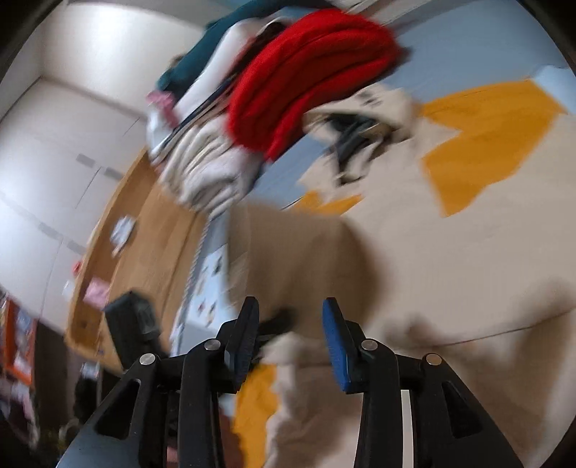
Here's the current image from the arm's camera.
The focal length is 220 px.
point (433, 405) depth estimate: 4 centimeters
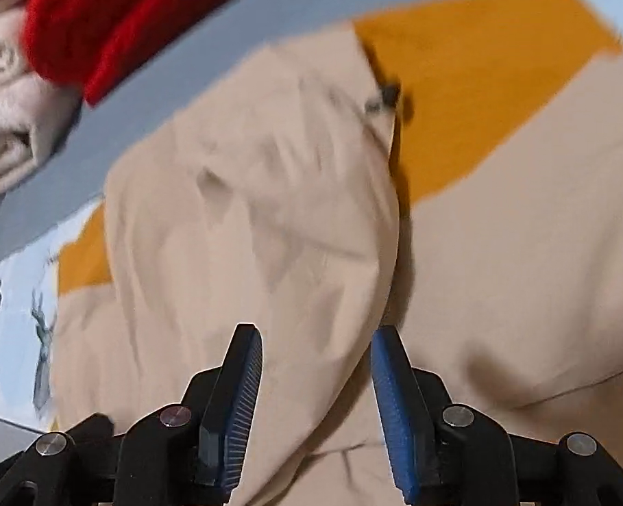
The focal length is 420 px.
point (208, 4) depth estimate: 54 centimeters
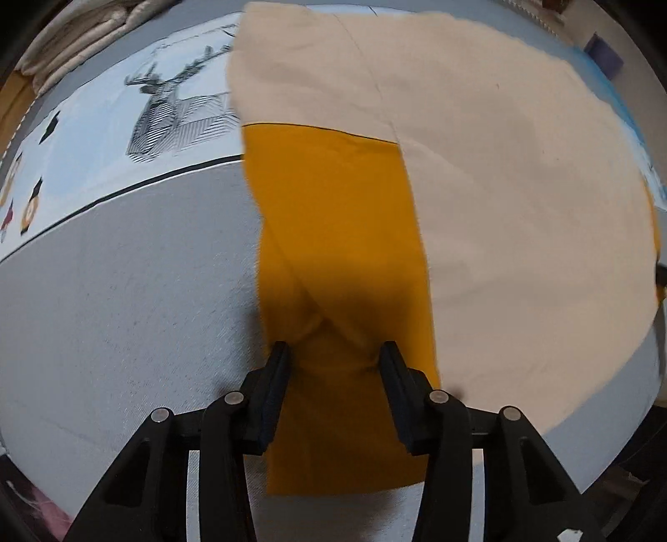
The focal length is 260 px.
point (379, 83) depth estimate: 14 centimeters
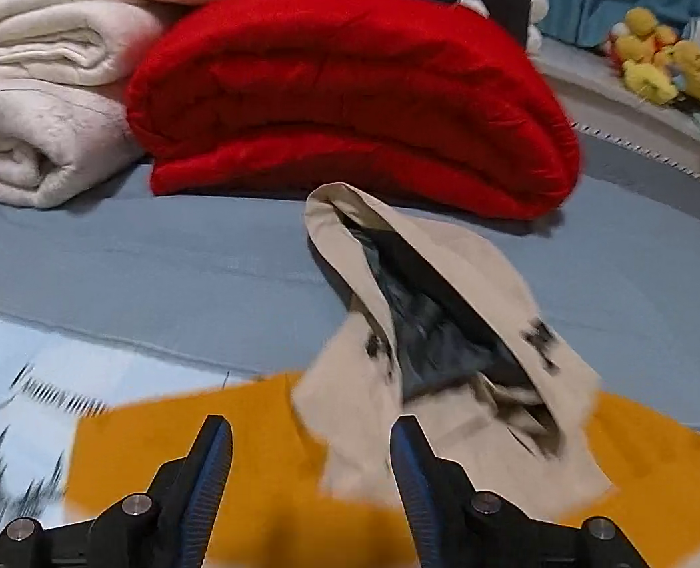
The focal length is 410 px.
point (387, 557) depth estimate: 22 centimeters
